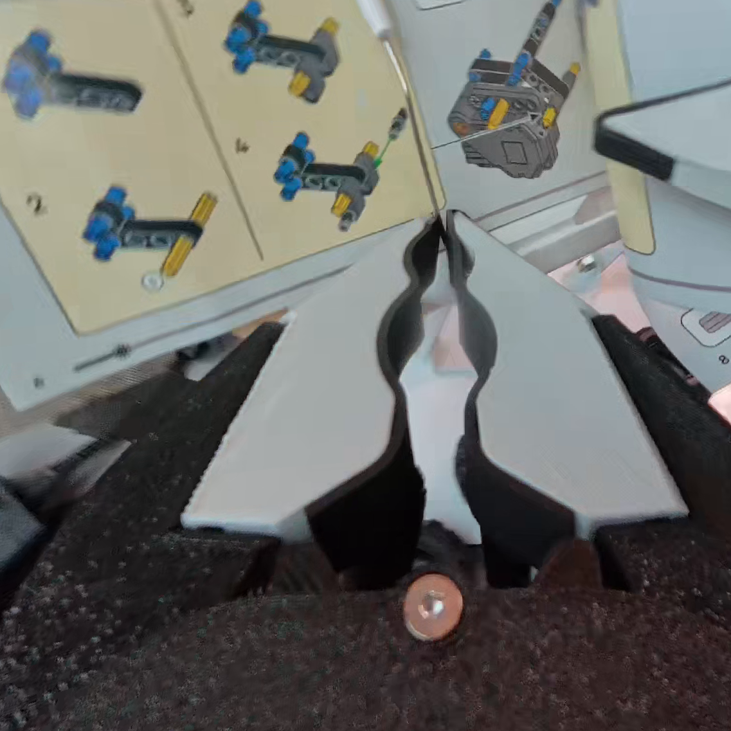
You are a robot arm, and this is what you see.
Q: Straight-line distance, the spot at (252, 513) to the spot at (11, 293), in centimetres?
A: It's about 9 centimetres.
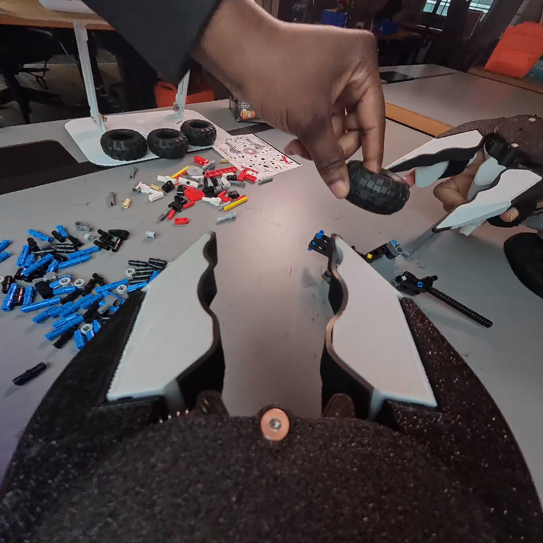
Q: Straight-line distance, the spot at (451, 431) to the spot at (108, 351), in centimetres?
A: It's about 9 centimetres.
